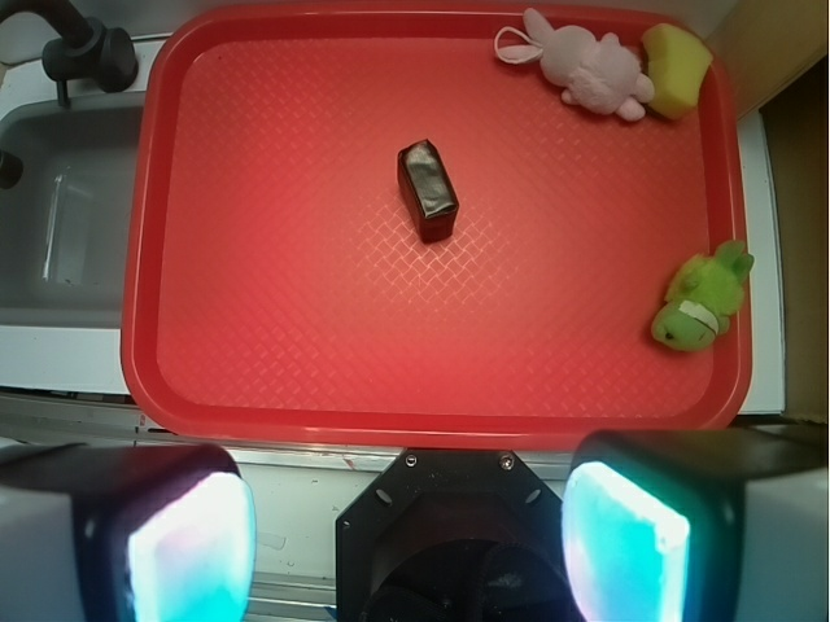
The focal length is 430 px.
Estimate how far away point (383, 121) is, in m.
0.279
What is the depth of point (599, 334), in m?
0.266
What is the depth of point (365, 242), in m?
0.274
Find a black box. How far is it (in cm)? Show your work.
Location: (429, 191)
Edge pixels: (409, 146), (447, 239)
Size in the image = √((447 − 409)² + (239 − 146)²) = 100 px
Physical size ≈ 6.0 cm
Distance from the camera = focal length × physical size / size in the image = 430 × 6.0 / 100 = 25.8 cm
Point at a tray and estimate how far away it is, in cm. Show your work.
Location: (169, 336)
Edge pixels: (133, 214), (743, 233)
Size in the image = √((743 − 133)² + (233 − 214)²) = 610 px
Physical size ≈ 38.9 cm
Distance from the camera = focal length × physical size / size in the image = 430 × 38.9 / 610 = 27.4 cm
